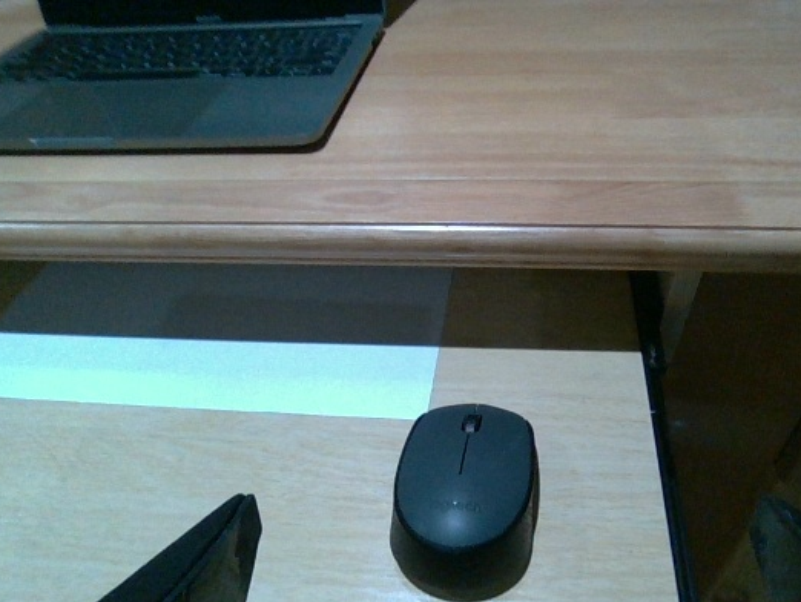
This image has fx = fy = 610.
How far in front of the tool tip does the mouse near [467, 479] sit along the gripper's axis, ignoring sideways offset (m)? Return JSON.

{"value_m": 0.124}

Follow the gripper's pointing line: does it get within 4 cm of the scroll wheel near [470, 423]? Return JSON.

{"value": false}

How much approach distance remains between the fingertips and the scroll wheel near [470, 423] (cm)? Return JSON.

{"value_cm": 15.8}

